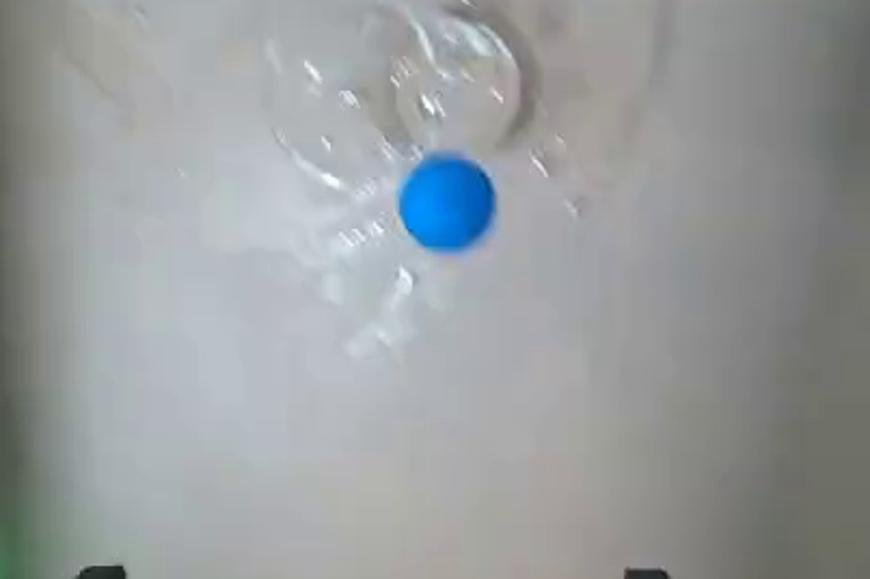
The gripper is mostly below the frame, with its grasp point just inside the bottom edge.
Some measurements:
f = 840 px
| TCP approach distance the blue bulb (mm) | 142 |
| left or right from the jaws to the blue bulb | right |
